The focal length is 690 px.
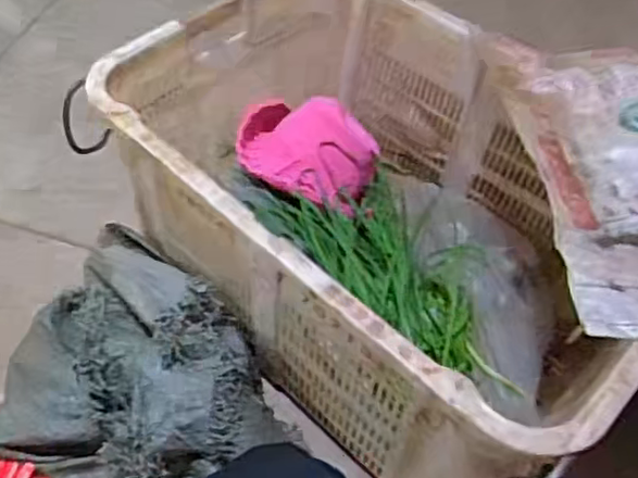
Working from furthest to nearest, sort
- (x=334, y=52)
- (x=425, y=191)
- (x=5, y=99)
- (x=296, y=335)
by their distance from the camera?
(x=5, y=99) → (x=334, y=52) → (x=425, y=191) → (x=296, y=335)

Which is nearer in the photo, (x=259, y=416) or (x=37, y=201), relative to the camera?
(x=259, y=416)

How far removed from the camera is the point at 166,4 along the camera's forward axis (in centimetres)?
165.9

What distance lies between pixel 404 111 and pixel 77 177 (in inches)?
23.54

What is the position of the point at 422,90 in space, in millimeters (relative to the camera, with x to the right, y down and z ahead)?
(167, -243, 1134)

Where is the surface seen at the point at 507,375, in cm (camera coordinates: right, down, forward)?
(24.3, 17.6, 94.5)

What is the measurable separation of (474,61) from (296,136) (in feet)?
0.94

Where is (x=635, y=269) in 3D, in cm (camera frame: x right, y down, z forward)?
(32.4, 3.0, 75.2)

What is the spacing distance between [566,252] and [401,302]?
9.49 inches

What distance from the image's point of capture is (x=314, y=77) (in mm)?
1201

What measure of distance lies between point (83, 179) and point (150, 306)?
47.1 centimetres

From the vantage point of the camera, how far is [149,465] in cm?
82.6

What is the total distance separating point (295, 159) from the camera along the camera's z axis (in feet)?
3.38

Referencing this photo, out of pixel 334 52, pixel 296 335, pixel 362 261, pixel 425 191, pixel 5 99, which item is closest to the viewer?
pixel 296 335

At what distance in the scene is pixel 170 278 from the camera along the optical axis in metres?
0.88

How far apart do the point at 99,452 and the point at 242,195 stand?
411 mm

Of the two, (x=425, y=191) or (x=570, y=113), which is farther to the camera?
(x=425, y=191)

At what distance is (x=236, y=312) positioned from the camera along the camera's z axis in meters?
0.96

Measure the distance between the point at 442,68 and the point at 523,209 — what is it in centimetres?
24.7

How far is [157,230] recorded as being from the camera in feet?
3.26

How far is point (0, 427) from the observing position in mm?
872

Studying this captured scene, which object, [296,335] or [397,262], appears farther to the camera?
[397,262]

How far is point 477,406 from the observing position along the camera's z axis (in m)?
0.62
